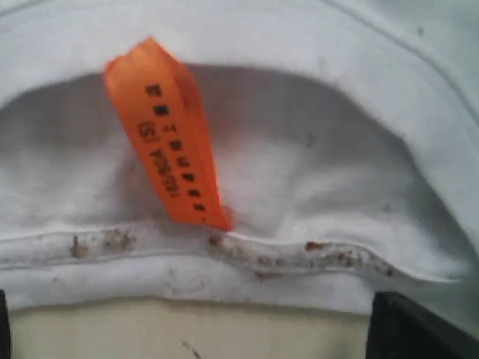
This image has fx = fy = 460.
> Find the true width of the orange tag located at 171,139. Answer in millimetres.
around 18 mm
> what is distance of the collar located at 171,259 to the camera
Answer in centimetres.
around 12.7 cm
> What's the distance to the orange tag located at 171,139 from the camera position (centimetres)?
around 10.1 cm
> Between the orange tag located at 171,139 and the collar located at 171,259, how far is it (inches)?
around 1.6 in
